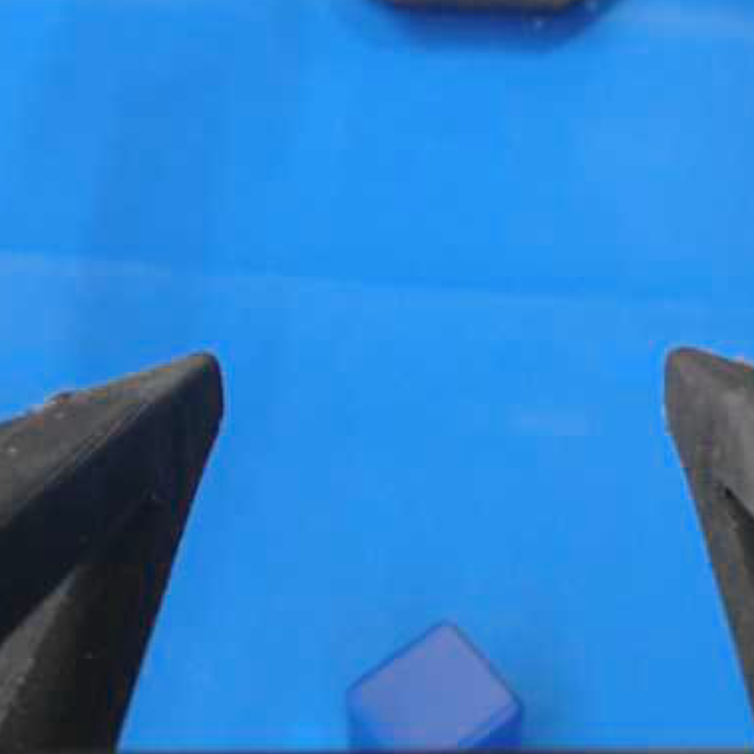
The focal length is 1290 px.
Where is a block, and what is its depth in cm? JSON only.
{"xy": [432, 691], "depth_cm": 36.5}
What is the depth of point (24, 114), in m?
0.591
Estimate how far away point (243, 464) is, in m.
0.472
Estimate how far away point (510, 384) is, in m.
0.506
